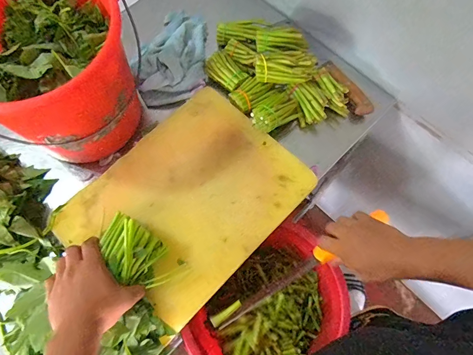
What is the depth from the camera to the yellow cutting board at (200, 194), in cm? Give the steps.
Edge pixels: (215, 89), (66, 246)
Physical size across the line of sight ≈ 38.9 cm
Size in the image = √((215 − 66)² + (246 − 89)²) = 216 px
Focal length ≈ 340 px
Depth = focal length × physical size ÷ size in the image = 340 × 38.9 ÷ 216 = 61.2 cm
